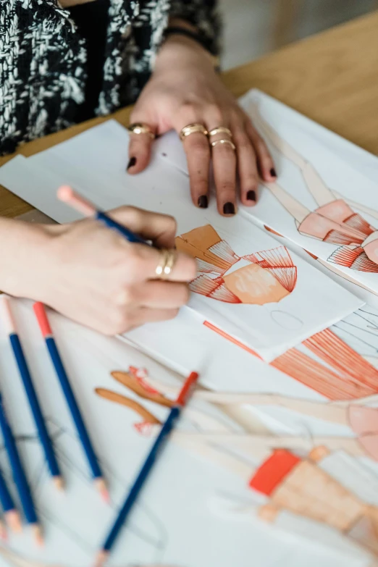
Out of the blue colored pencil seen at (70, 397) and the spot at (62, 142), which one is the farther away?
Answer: The spot at (62, 142)
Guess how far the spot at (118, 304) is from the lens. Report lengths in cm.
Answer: Approximately 59.1 centimeters
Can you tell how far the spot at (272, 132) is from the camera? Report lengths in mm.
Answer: Approximately 798 millimeters
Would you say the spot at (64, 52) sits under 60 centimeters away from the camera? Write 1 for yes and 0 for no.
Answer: 0
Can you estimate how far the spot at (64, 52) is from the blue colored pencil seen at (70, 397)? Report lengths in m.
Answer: Approximately 0.341 meters
